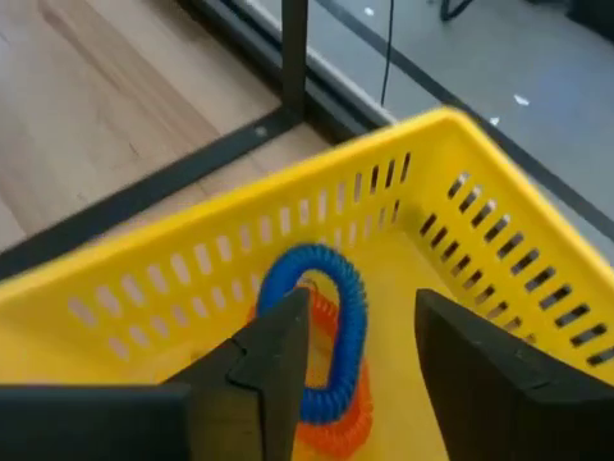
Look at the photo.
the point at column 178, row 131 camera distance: 20.5 cm
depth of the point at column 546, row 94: 143.7 cm
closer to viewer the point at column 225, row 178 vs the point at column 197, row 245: the point at column 197, row 245
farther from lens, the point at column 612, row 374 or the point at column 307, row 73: the point at column 307, row 73
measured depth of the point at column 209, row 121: 20.9 cm
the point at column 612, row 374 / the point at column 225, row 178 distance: 16.2 cm
